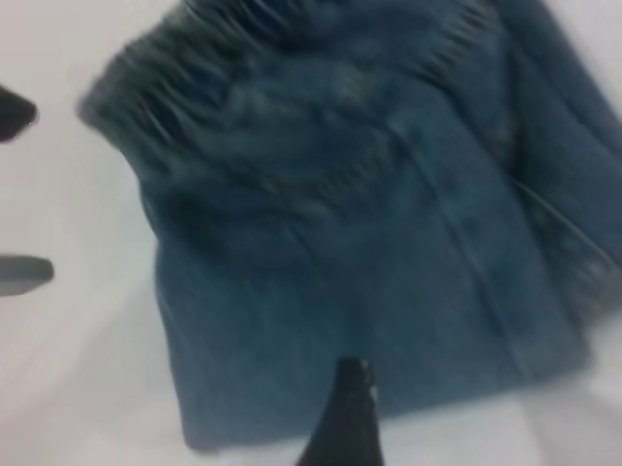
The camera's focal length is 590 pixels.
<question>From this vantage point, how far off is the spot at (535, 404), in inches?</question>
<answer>around 9.0 in</answer>
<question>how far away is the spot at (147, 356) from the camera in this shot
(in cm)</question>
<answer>around 33.3 cm</answer>
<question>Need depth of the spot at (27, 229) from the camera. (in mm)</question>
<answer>around 407 mm</answer>
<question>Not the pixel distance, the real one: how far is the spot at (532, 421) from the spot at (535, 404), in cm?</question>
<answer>around 0.7 cm</answer>
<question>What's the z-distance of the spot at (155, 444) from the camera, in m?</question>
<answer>around 0.319 m</answer>
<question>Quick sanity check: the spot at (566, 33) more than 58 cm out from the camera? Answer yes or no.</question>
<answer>no</answer>
